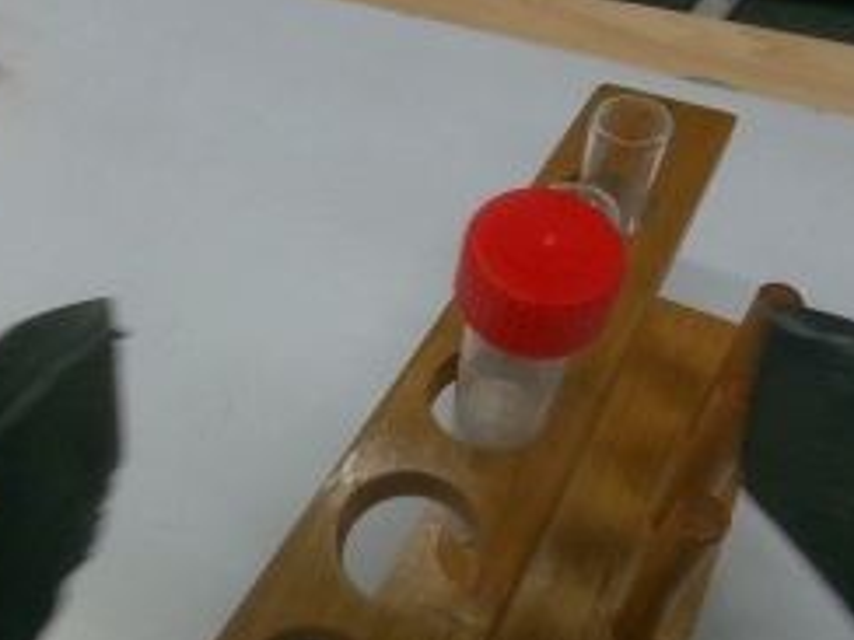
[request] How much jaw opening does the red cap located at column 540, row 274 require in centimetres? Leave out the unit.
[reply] 2
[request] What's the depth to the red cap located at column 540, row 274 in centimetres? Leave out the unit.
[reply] 9
